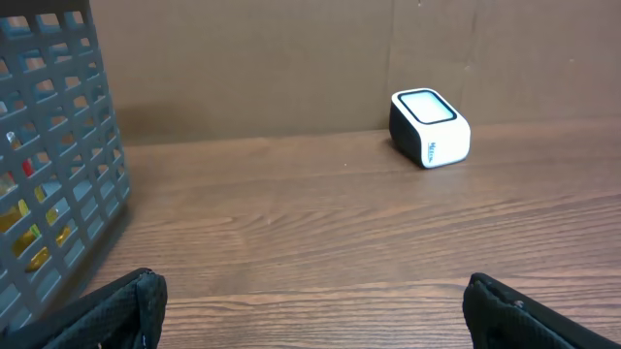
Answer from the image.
From this photo, how wide is the scanner? I'd estimate 11.9 centimeters.
What's the z-distance of the scanner from the camera? 46.4 centimeters from the camera.
